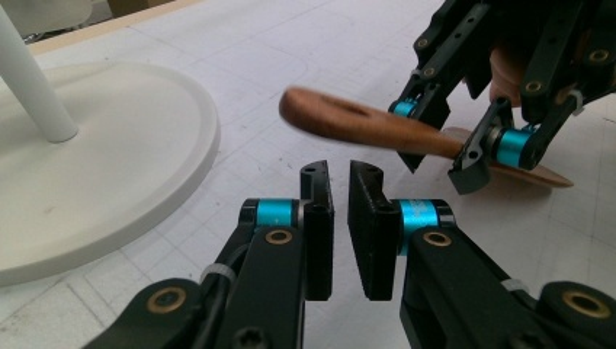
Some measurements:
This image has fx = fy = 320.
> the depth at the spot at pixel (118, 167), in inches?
Approx. 7.7in
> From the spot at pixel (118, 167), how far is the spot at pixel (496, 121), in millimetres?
Approx. 208mm
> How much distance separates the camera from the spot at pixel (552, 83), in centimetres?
Approx. 12.4cm
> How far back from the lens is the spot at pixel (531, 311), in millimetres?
Approx. 53mm
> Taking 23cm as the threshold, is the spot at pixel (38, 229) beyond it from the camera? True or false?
False
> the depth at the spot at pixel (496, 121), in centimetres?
Approx. 12.9cm
